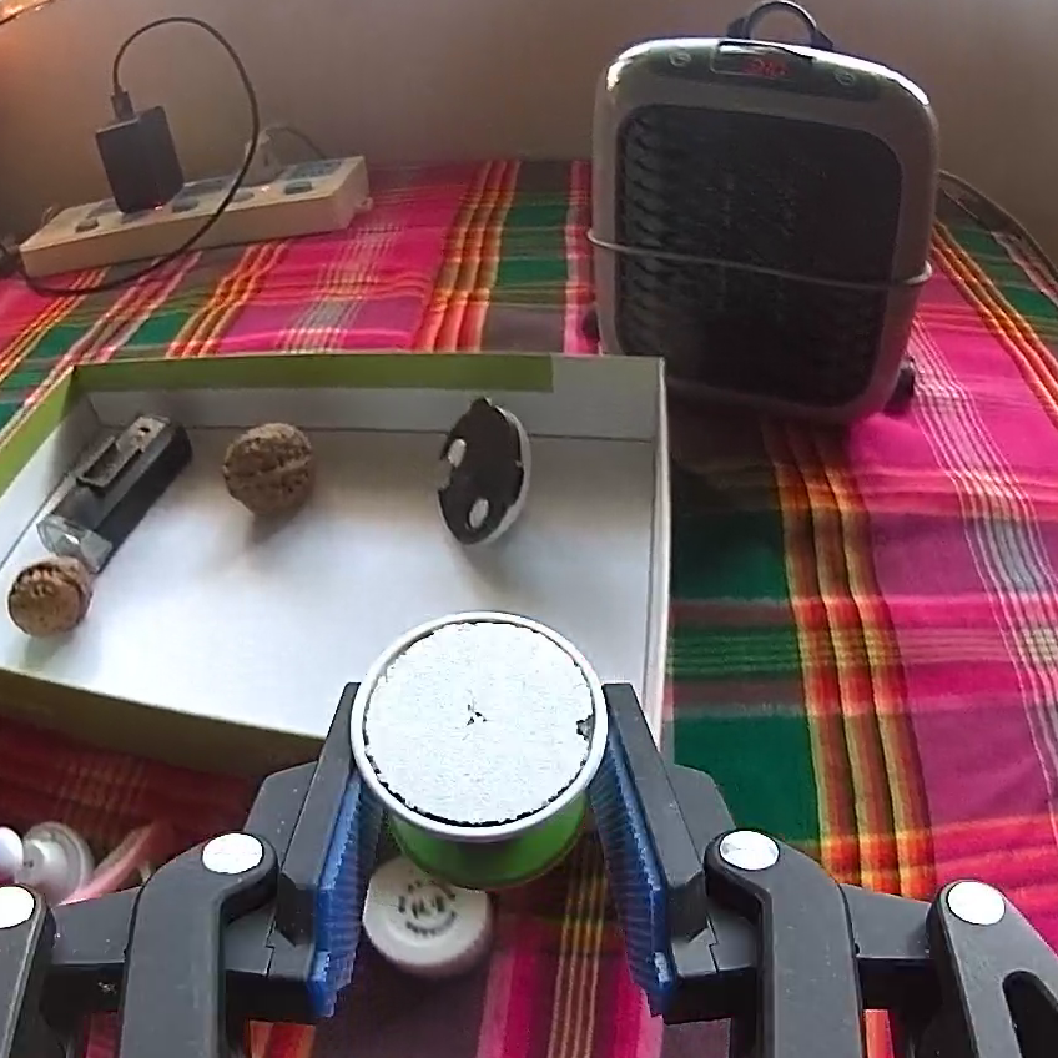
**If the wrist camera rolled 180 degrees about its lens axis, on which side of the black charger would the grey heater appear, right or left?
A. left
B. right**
A. left

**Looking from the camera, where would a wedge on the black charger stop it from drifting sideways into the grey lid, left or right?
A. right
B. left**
A. right

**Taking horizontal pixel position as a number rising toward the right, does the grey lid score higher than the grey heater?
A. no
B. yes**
A. no

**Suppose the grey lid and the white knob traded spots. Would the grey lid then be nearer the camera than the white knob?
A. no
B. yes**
A. no

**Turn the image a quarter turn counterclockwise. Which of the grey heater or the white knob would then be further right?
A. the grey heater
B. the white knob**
B. the white knob

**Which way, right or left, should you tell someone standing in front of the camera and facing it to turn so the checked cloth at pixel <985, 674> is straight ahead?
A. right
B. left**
B. left

